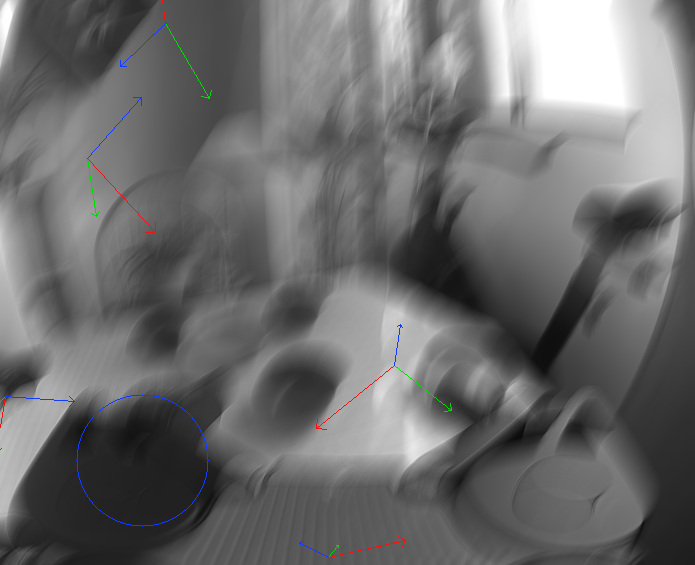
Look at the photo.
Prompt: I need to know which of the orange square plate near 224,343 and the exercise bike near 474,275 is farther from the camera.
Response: The exercise bike.

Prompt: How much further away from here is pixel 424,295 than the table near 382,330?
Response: 18.5 in.

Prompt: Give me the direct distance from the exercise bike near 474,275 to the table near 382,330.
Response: 18.2 in.

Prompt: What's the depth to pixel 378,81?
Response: 33.8 in.

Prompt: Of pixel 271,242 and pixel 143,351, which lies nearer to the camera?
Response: Pixel 143,351.

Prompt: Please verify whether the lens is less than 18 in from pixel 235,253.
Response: Nope.

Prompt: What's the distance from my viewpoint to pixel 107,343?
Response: 24.9 in.

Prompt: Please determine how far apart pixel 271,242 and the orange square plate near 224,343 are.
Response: 17.3 in.

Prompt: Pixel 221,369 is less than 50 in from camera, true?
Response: Yep.

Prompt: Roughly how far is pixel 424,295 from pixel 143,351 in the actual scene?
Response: 35.8 in.

